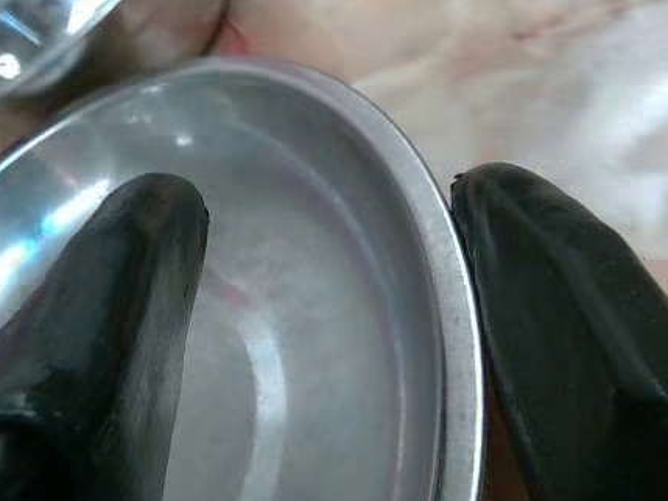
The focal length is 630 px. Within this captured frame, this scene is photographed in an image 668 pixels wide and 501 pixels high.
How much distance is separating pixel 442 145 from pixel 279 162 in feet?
0.127

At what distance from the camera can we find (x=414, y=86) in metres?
0.164

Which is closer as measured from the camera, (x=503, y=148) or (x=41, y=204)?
(x=503, y=148)

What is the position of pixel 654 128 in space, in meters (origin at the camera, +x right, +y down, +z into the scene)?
(0.065, -0.025, 0.129)

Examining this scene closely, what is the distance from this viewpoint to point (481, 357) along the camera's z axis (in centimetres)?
7.7

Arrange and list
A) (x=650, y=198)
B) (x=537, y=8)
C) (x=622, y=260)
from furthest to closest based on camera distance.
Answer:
(x=537, y=8)
(x=650, y=198)
(x=622, y=260)

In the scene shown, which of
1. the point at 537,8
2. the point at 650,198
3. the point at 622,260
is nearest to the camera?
the point at 622,260

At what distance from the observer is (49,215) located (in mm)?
188

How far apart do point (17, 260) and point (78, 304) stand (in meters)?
0.146

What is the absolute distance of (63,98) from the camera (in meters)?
0.182

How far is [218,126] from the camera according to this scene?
0.519 feet

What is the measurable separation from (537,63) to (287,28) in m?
0.089

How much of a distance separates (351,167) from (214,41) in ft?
0.396

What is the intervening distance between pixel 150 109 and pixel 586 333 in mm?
138

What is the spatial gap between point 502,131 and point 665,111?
33 millimetres

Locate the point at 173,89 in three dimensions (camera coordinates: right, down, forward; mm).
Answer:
(-42, -42, 162)

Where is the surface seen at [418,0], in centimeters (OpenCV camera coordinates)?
(2.4, -7.3, 18.4)

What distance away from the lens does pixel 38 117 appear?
7.38 inches

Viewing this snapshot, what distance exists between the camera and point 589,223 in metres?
0.076

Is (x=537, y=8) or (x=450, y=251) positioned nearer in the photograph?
(x=450, y=251)

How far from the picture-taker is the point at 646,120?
131mm

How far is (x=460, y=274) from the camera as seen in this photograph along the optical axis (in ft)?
0.275

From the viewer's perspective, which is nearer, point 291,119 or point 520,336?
point 520,336
